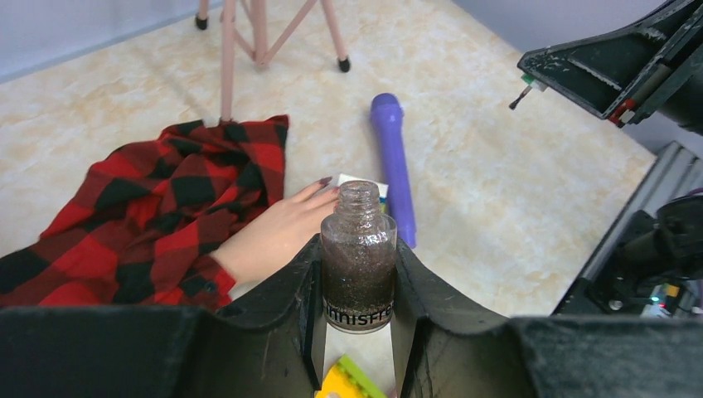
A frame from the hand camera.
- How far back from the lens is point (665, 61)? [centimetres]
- Point (665, 61) is at a depth of 25.2 centimetres.
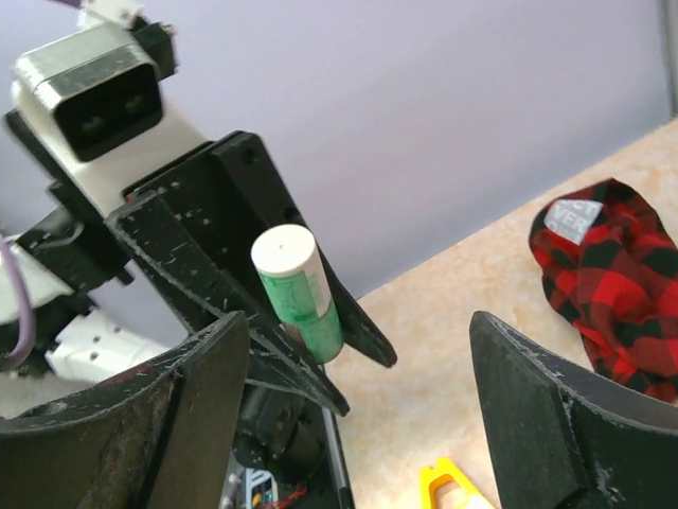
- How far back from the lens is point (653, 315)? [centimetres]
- Point (653, 315) is at a depth of 40.1 centimetres.
